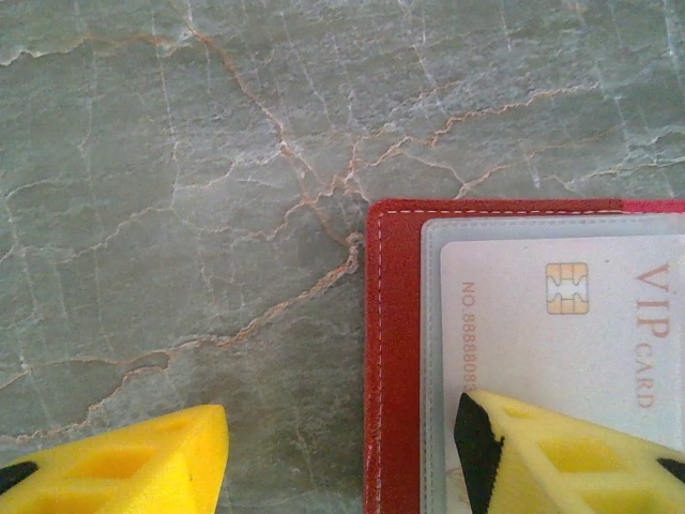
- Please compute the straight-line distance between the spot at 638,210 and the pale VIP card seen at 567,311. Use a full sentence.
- The real-world distance between the spot at 638,210 and the pale VIP card seen at 567,311 is approximately 1.2 inches.
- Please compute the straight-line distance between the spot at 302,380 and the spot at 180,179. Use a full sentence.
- The real-world distance between the spot at 302,380 and the spot at 180,179 is approximately 2.3 inches.
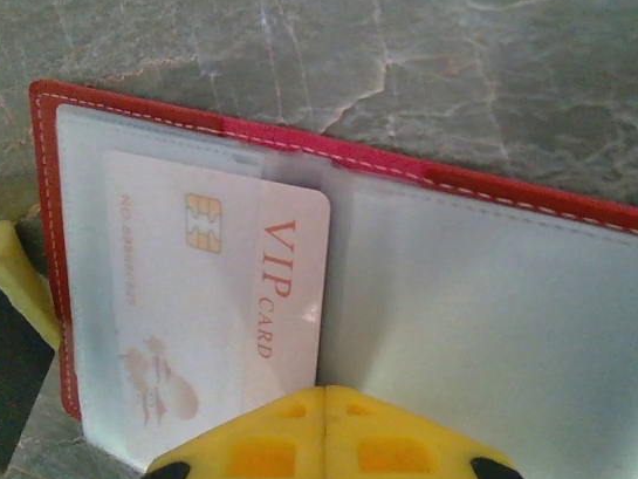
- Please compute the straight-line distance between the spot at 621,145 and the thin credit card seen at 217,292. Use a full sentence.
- The real-world distance between the spot at 621,145 and the thin credit card seen at 217,292 is approximately 3.3 inches.
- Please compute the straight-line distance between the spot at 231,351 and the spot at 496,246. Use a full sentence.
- The real-world distance between the spot at 231,351 and the spot at 496,246 is approximately 2.6 inches.
